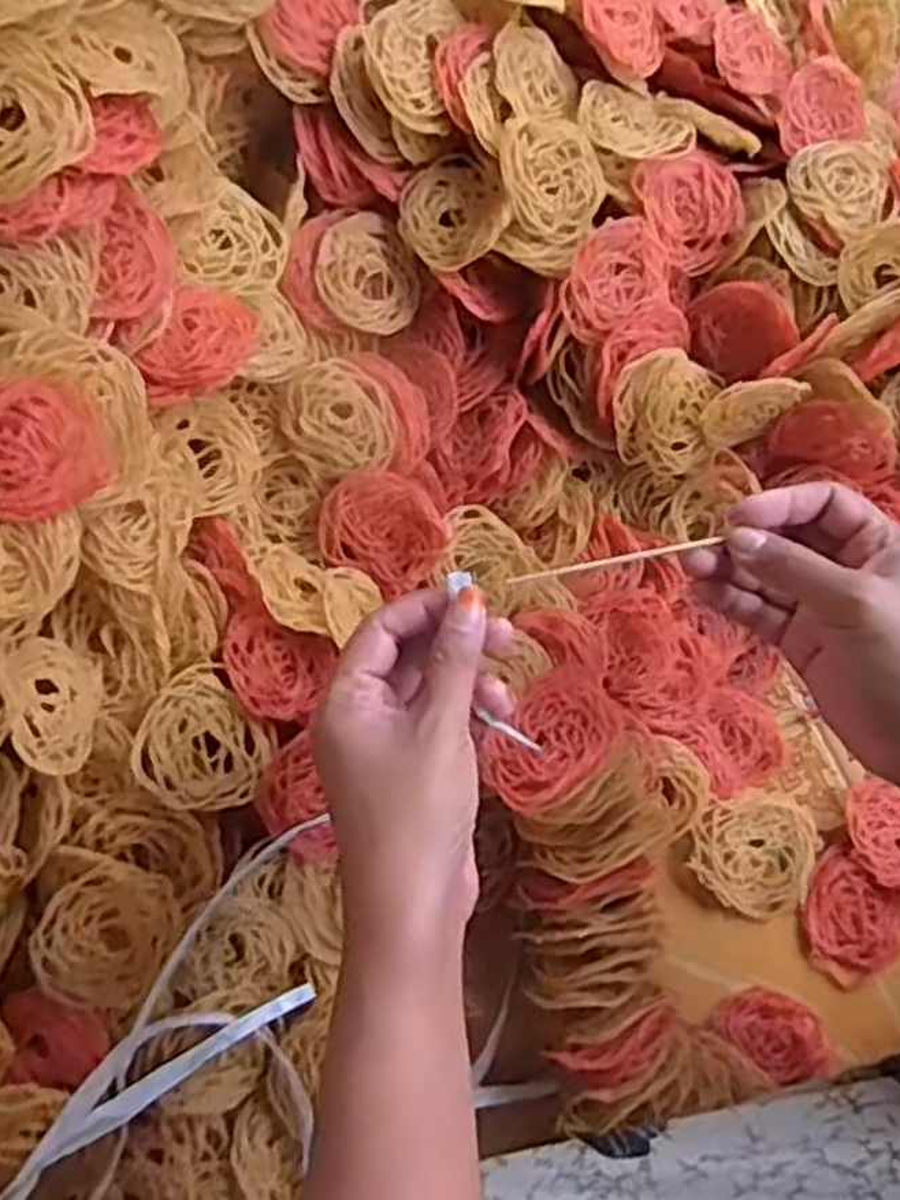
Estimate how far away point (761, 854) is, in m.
0.51
